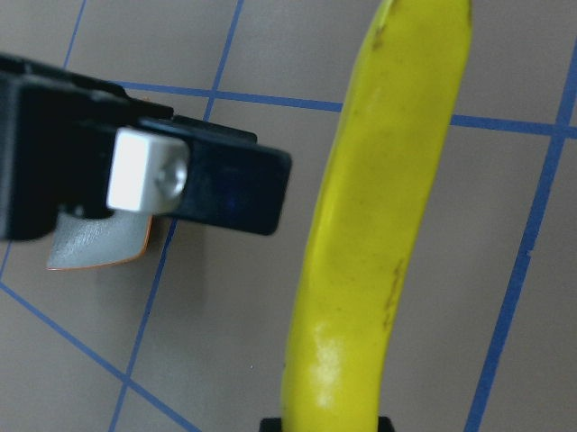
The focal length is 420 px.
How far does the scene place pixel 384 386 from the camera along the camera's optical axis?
380mm

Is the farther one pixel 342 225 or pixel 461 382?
pixel 461 382

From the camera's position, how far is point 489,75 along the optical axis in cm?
37.5

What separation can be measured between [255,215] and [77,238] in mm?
550

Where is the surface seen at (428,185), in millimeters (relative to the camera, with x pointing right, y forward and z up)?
(39, 117, 8)

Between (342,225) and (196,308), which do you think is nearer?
(342,225)

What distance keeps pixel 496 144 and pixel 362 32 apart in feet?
0.629

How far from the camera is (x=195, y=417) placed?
1.588ft

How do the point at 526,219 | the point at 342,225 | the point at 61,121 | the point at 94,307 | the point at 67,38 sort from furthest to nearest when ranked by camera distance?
the point at 67,38 → the point at 94,307 → the point at 526,219 → the point at 342,225 → the point at 61,121

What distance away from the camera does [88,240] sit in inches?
22.29

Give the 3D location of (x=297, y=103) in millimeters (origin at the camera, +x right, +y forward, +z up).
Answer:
(11, 482, 129)

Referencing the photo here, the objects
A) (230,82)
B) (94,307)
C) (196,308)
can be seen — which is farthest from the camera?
(94,307)

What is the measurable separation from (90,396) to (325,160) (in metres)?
0.468

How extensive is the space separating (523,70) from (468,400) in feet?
0.937

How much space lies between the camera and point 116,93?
0.442 ft

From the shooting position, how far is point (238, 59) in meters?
0.543

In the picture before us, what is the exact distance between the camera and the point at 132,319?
56.7 centimetres

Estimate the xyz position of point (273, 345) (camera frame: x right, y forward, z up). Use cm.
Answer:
(-1.6, 44.5, -14.0)

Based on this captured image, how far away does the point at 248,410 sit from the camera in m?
0.449

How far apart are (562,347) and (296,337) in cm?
29.1

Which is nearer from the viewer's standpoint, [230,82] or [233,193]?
[233,193]

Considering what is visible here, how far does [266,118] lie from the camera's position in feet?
1.649

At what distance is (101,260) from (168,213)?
0.490 m
